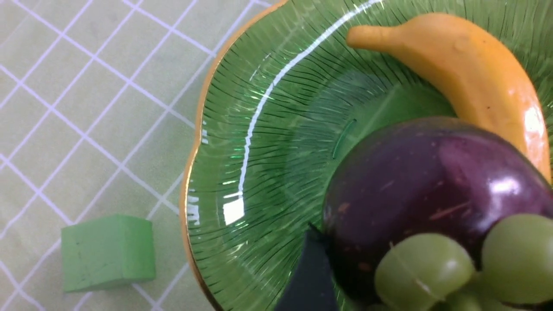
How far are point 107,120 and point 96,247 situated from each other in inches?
4.18

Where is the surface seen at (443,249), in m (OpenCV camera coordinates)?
(0.034, 0.019, 0.082)

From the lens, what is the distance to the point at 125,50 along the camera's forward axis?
29.6 centimetres

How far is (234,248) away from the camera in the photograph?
20.3 cm

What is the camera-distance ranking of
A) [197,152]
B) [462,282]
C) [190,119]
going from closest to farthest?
[462,282], [197,152], [190,119]

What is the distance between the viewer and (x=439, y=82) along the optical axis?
0.19m

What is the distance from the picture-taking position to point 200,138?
20.8 cm

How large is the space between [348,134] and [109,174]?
15.9 centimetres

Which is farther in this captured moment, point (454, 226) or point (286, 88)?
point (286, 88)

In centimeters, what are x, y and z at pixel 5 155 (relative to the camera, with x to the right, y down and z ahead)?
(-19.9, -0.3, 28.5)

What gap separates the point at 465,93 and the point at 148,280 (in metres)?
0.19

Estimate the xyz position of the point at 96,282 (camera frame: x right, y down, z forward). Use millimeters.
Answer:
(-94, 63, 203)

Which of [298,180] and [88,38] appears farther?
[88,38]

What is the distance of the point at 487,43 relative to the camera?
0.17m

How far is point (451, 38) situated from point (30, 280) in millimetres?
275

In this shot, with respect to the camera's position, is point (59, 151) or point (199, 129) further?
point (59, 151)

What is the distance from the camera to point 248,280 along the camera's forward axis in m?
0.20

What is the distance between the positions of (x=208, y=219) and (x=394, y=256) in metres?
0.13

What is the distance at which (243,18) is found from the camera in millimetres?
281

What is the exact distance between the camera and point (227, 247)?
0.20 m

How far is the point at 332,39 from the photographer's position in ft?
0.76

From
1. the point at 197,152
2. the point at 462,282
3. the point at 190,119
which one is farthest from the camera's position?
the point at 190,119

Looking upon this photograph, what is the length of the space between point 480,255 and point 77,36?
1.074ft
